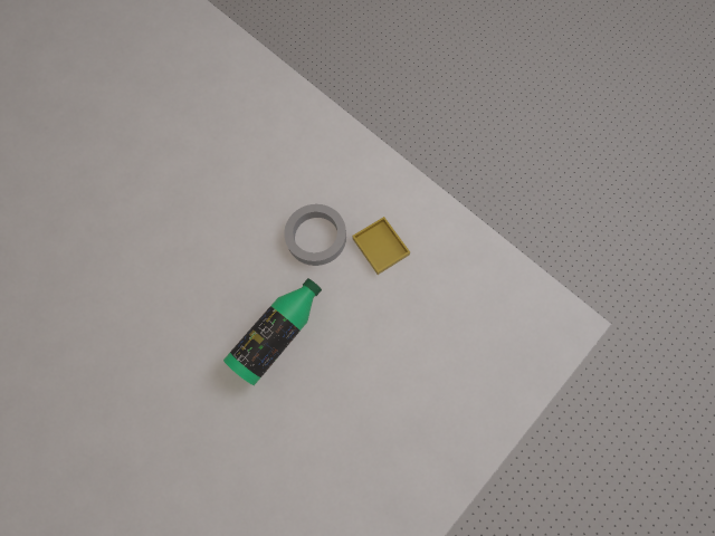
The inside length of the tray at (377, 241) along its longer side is 0.073 meters.
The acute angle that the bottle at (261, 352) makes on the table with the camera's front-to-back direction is 41 deg.
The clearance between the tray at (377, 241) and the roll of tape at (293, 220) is 0.010 meters.
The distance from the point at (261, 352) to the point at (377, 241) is 0.269 meters.
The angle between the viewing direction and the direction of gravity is 18 deg.
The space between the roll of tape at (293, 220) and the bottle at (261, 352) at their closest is 0.034 meters.
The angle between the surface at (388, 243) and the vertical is 90 deg.
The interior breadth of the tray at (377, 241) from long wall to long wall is 0.060 meters.
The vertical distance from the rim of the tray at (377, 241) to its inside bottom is 0.011 meters.
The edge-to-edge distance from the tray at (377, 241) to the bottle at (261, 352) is 0.096 meters.
